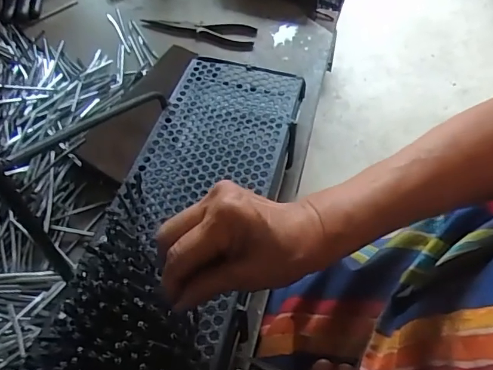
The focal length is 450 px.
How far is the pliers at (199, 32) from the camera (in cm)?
73.1
